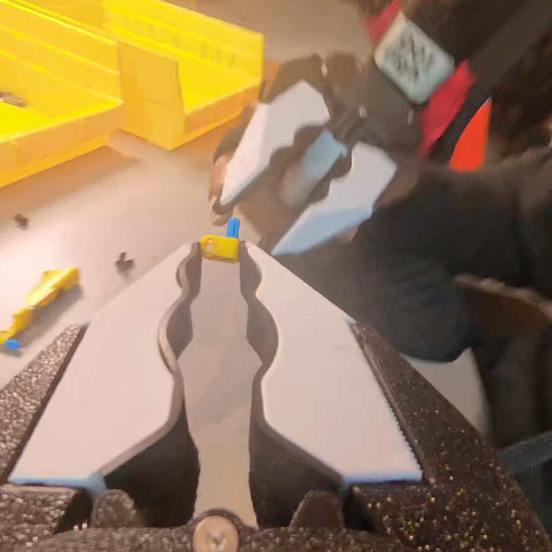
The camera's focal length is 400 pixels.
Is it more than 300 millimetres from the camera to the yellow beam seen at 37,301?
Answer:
No
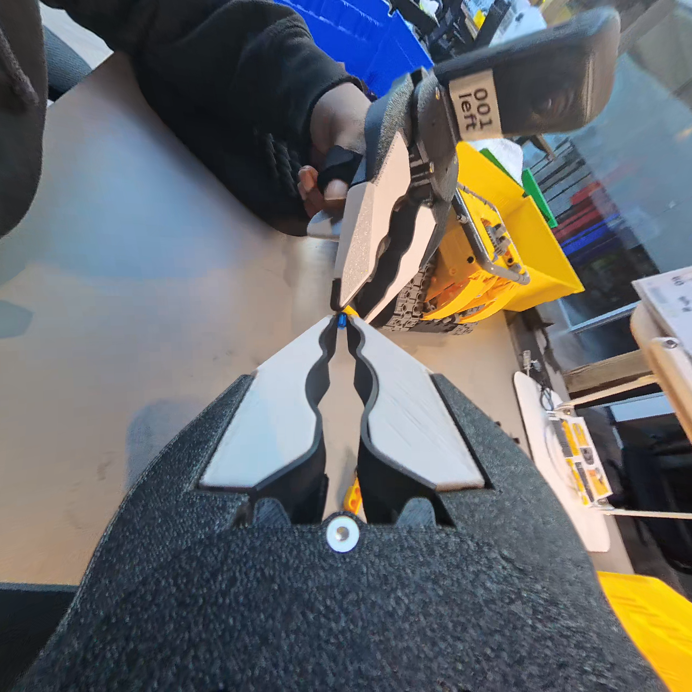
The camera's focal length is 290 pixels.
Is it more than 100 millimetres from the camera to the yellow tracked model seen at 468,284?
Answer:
Yes
